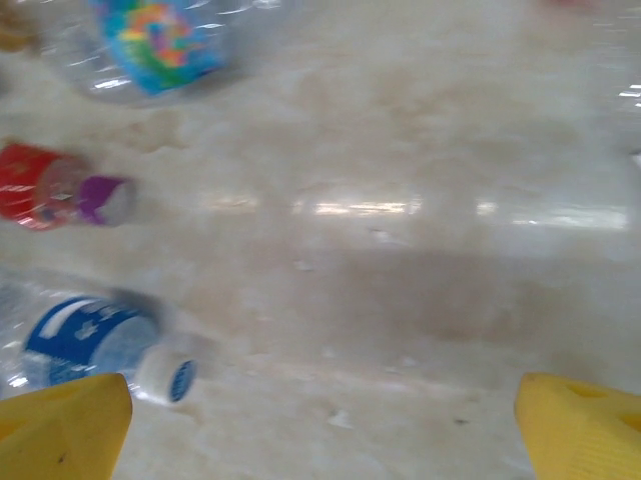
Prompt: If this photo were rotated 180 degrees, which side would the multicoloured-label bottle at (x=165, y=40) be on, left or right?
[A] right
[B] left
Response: A

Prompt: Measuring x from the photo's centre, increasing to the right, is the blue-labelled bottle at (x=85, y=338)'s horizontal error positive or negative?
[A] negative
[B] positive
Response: A

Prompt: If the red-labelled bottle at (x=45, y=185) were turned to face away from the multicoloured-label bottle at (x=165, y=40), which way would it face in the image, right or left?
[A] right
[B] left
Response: B

